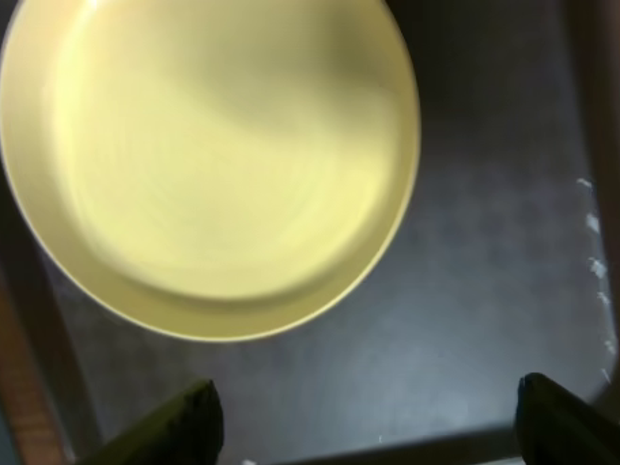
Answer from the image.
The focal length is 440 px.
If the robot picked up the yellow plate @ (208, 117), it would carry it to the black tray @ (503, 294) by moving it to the right in the frame.
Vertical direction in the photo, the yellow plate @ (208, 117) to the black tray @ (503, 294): down.
